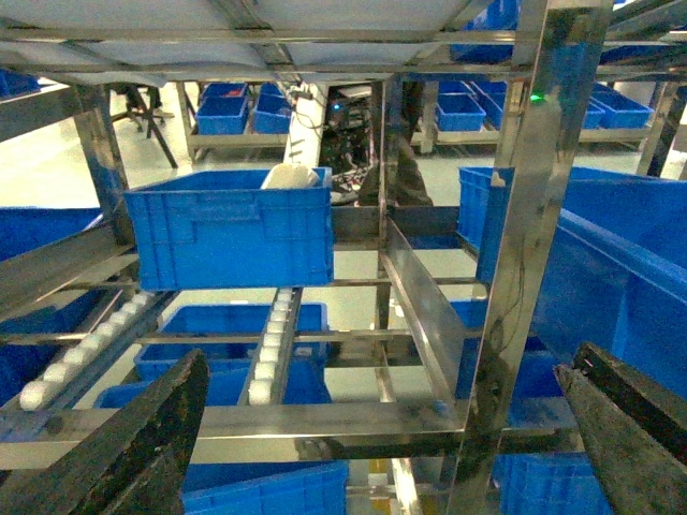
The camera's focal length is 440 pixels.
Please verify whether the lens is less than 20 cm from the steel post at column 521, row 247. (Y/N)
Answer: N
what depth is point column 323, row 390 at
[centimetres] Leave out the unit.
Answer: 91.8
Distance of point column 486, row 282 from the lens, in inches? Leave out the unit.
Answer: 13.7
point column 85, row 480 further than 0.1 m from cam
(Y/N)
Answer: N
